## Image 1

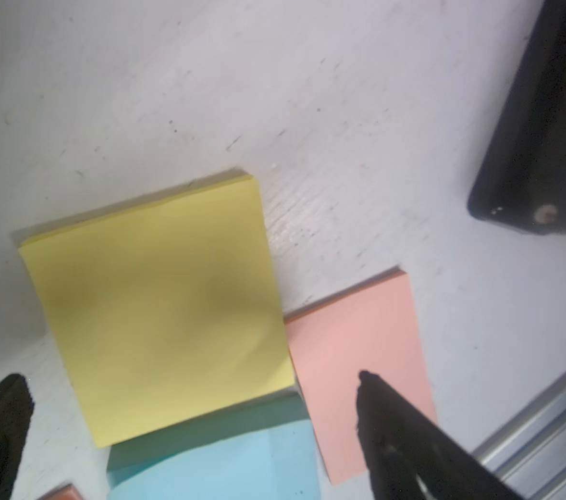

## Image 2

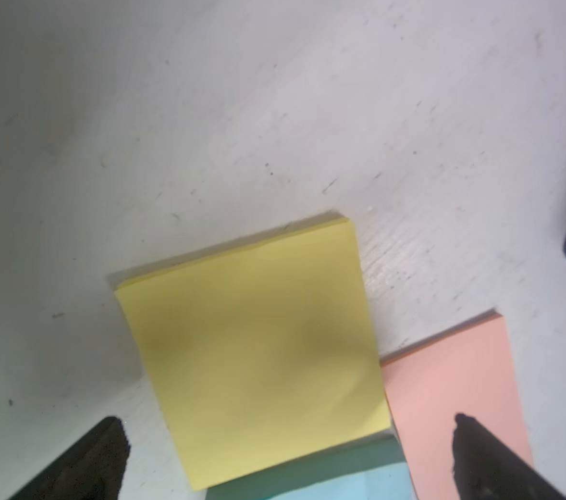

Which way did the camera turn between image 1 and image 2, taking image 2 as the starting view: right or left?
right
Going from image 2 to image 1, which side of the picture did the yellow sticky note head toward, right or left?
left
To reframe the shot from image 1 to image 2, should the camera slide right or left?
left
